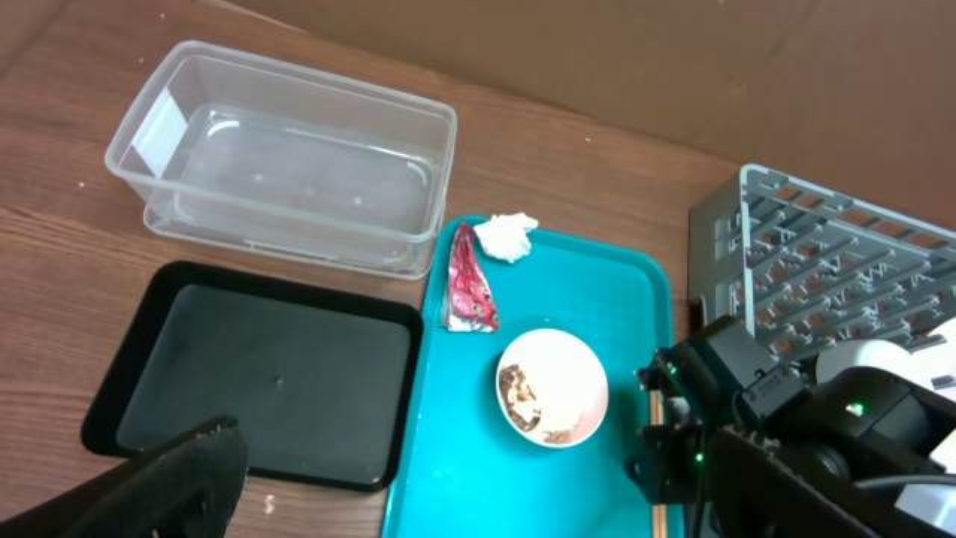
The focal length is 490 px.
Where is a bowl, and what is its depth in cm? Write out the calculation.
Location: (548, 375)
Opposite edges: (551, 329), (551, 447)
Apparent size = 447 - 329 = 118 px
Physical size ≈ 12.3 cm
Distance from the camera = focal length * physical size / apparent size = 490 * 12.3 / 118 = 51.1 cm
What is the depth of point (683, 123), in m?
0.722
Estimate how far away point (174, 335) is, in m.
0.485
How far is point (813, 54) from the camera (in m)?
0.591
